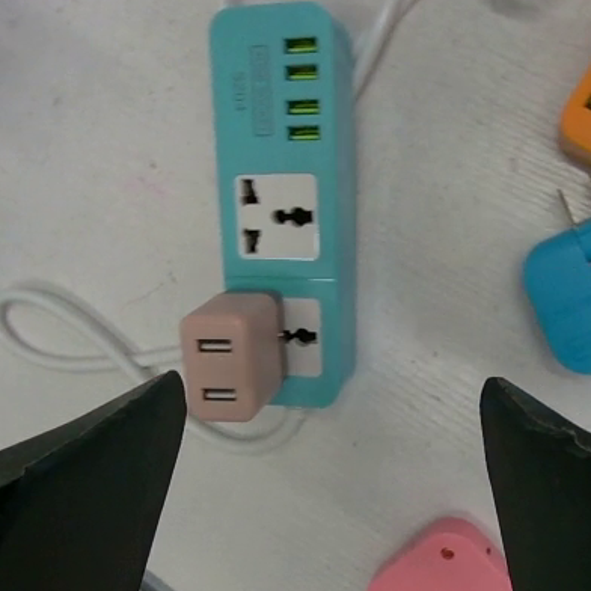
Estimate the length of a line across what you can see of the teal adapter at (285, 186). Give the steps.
Physical size ~ 15.7 cm
Endpoints: (279, 3), (294, 405)
Size in the image = sqrt((294 - 279)**2 + (405 - 3)**2) = 402 px
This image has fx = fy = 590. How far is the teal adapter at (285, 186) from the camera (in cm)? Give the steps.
Depth = focal length * physical size / size in the image = 590 * 15.7 / 402 = 23.0 cm
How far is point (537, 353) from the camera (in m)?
0.25
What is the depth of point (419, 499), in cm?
27.6
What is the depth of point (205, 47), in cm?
27.8
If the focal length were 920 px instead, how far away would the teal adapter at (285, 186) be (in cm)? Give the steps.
Depth = focal length * physical size / size in the image = 920 * 15.7 / 402 = 35.9 cm
